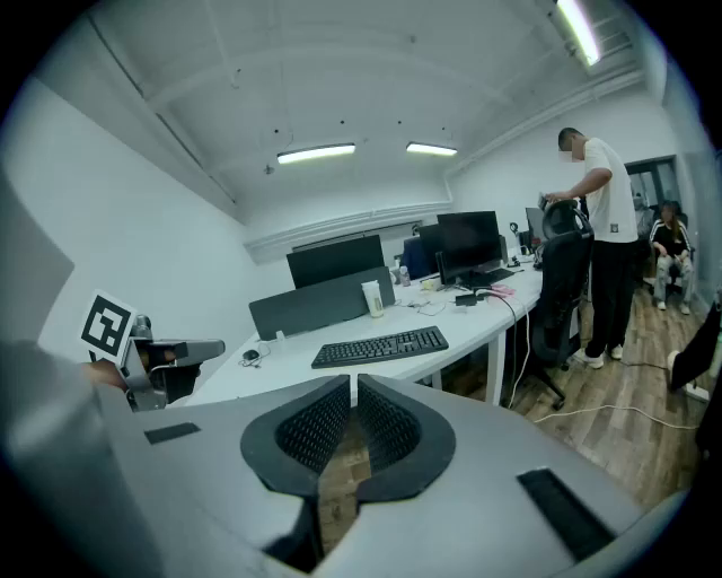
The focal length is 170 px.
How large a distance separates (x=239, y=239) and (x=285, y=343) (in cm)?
301.8

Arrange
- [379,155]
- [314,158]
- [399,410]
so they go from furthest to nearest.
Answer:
[379,155] → [314,158] → [399,410]

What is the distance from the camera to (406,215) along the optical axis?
3.919m

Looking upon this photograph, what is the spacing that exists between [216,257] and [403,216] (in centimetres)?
385.7

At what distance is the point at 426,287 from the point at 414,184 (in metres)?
3.888

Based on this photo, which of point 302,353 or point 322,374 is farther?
point 302,353

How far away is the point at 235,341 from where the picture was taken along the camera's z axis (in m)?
1.669

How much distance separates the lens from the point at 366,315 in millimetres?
1001

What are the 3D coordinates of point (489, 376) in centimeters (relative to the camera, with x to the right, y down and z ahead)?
(57.9, 38.7, 59.7)

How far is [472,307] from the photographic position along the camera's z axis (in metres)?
0.680

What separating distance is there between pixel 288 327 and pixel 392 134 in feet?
12.394

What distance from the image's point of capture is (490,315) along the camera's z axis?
558 millimetres

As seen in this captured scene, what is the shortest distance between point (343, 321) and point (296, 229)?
295.7 centimetres

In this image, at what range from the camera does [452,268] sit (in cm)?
93.2

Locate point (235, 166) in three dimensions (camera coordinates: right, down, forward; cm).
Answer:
(-214.3, -213.9, 220.4)

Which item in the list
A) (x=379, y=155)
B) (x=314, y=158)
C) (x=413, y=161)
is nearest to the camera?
(x=314, y=158)

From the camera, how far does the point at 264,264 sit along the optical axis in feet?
11.351

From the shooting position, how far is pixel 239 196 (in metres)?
2.999

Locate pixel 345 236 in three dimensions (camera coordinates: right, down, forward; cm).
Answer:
(-29.0, -122.7, 386.8)

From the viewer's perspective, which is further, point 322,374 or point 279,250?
point 279,250

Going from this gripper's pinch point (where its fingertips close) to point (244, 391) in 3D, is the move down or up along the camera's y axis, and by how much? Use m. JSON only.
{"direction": "down", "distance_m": 0.287}

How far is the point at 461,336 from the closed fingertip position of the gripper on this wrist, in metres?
0.524

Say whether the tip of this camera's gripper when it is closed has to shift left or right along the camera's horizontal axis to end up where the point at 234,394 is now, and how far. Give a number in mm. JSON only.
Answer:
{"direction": "left", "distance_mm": 406}

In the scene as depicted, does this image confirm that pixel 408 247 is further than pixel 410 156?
No

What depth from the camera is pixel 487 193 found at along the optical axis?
10.112 feet

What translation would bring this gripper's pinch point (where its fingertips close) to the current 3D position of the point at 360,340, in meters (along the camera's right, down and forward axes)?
(0.016, 0.142, 0.525)

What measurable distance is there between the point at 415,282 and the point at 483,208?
3.548 m
